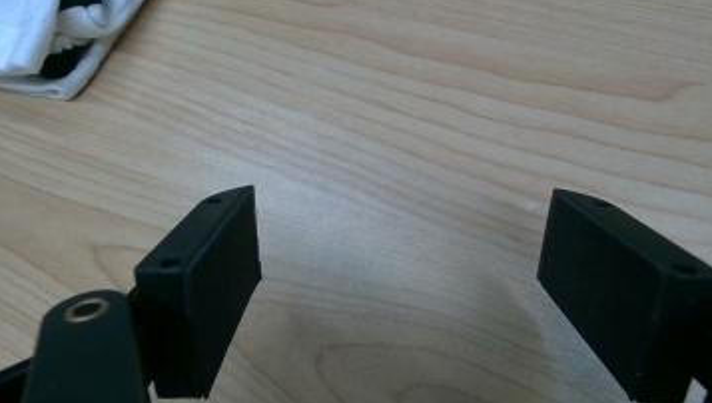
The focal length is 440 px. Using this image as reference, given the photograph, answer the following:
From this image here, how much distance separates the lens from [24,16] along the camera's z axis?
15.1cm

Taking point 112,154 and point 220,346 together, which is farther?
point 112,154

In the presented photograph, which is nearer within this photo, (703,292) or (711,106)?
(703,292)

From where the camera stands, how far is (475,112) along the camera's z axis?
0.476 ft

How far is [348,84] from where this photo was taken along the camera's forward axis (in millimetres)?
156

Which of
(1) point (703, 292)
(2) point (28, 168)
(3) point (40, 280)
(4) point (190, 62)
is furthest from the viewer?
(4) point (190, 62)

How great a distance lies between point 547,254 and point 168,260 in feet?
0.279

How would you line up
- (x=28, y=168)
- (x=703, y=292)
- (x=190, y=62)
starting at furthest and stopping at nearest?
1. (x=190, y=62)
2. (x=28, y=168)
3. (x=703, y=292)

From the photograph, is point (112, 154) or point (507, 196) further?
point (112, 154)

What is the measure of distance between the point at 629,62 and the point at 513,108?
1.89 inches

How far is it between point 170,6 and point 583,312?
0.197 meters

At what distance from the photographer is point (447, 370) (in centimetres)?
10.4

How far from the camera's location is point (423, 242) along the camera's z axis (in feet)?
0.401

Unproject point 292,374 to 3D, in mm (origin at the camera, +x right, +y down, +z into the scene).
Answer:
(-16, 42, 106)

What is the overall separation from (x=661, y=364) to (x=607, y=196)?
0.226ft

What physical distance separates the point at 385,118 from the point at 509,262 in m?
0.062

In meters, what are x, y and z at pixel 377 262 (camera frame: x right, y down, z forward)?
(0.006, 0.017, 0.120)

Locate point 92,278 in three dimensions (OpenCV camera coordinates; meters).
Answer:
(-0.076, 0.022, 0.124)

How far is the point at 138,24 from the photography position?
0.609ft

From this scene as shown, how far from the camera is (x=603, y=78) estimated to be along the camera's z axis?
0.149 m

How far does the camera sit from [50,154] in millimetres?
150

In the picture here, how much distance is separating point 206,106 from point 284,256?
69mm

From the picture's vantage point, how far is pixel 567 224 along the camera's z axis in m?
0.086
